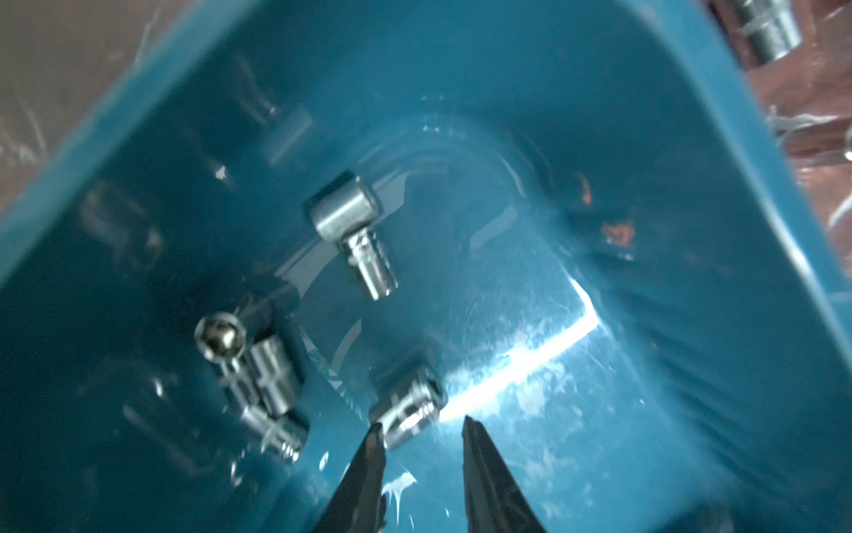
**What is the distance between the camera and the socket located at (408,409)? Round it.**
11 cm.

